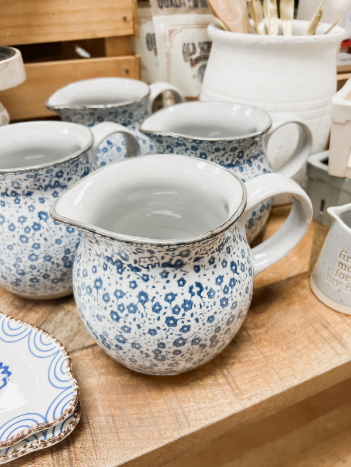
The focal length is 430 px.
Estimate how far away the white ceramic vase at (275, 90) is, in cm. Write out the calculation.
Edge pixels: (273, 36), (273, 168)
Real size ≈ 19.8 cm
Size in pixels = 168 − 36 = 132 px
Distance from the camera = focal length × real size / size in pixels = 430 × 19.8 / 132 = 64.5 cm
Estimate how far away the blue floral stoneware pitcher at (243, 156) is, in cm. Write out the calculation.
Edge pixels: (151, 115), (264, 226)
Real size ≈ 21.4 cm
Size in pixels = √((264 − 151)² + (226 − 115)²) = 158 px
Distance from the camera = focal length × real size / size in pixels = 430 × 21.4 / 158 = 58.2 cm
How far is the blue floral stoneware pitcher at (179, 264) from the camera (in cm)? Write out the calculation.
Edge pixels: (49, 215), (311, 215)
Real size ≈ 24.6 cm
Size in pixels = 311 − 49 = 262 px
Distance from the camera = focal length × real size / size in pixels = 430 × 24.6 / 262 = 40.4 cm
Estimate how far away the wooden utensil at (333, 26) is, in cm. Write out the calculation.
Edge pixels: (324, 34), (339, 20)
Real size ≈ 3.1 cm
Size in pixels = √((339 − 324)² + (34 − 20)²) = 21 px
Distance from the camera = focal length × real size / size in pixels = 430 × 3.1 / 21 = 63.5 cm
